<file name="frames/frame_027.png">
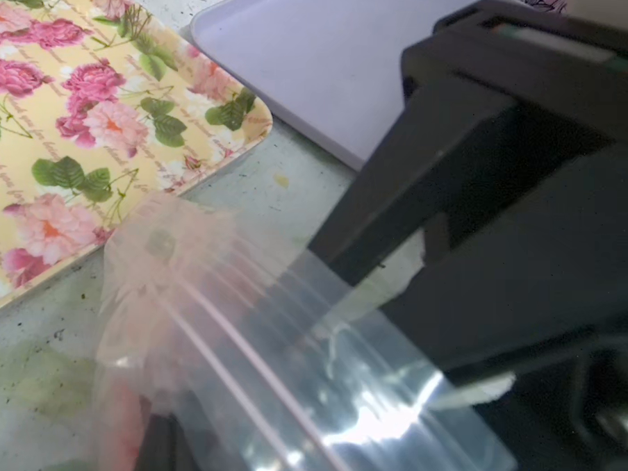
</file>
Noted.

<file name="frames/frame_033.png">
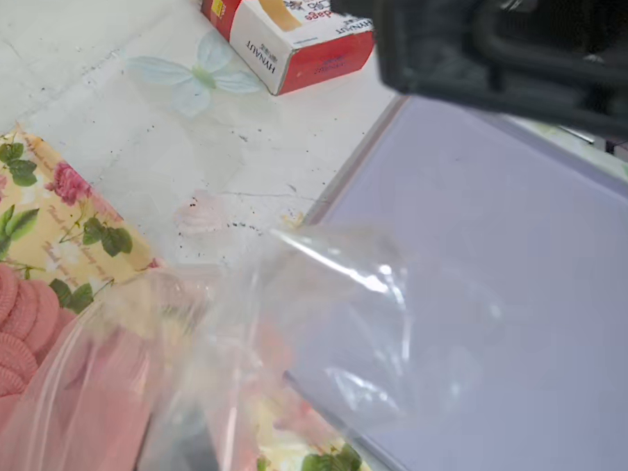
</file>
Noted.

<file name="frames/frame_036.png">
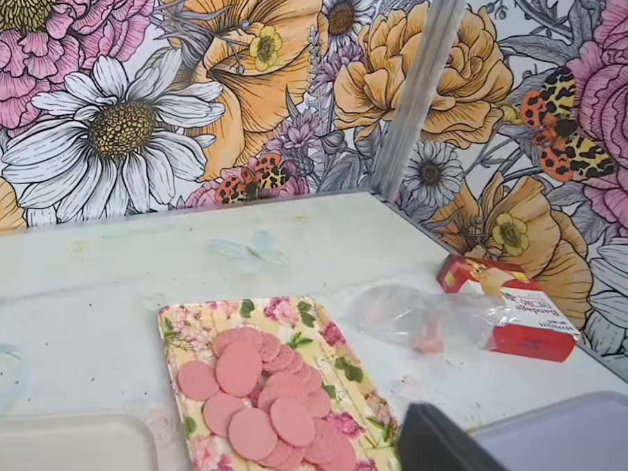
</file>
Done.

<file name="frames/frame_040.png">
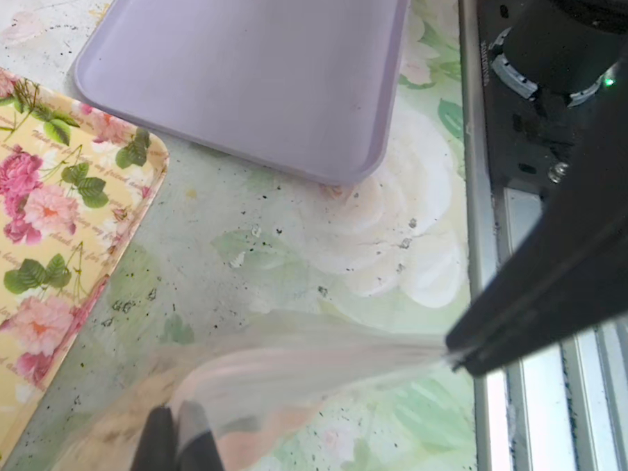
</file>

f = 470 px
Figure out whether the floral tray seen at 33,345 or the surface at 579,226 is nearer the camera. the surface at 579,226
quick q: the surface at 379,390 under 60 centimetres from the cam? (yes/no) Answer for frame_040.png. yes
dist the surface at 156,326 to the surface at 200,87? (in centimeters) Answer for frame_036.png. 34.3 centimetres
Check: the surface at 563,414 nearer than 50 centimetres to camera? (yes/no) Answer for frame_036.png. no
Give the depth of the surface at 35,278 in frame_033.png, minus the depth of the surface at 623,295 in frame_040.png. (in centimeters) 14.1 centimetres
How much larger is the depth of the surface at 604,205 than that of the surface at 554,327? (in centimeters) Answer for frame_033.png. 8.9 centimetres
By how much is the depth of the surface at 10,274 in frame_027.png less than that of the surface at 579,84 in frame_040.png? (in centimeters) 19.7 centimetres
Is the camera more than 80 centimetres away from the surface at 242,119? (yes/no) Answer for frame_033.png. no
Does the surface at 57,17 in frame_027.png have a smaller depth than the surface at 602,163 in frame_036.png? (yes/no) yes
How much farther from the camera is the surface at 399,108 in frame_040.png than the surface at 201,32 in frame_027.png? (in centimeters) 7.2 centimetres
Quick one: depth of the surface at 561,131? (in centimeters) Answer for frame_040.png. 35.8 centimetres
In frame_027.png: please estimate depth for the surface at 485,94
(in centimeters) 10.0 centimetres
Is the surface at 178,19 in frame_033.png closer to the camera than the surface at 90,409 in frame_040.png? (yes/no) no
